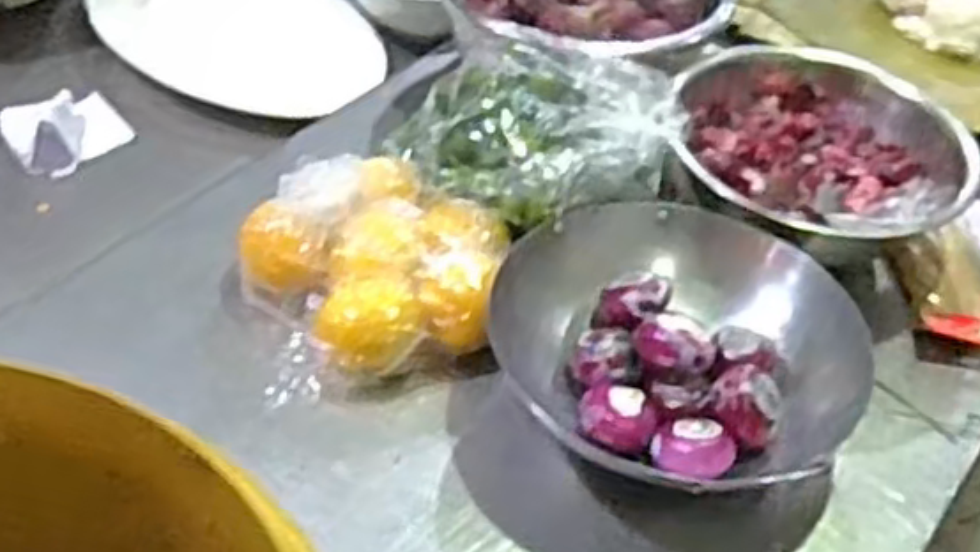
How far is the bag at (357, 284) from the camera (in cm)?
79.2
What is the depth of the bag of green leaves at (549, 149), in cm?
86.8
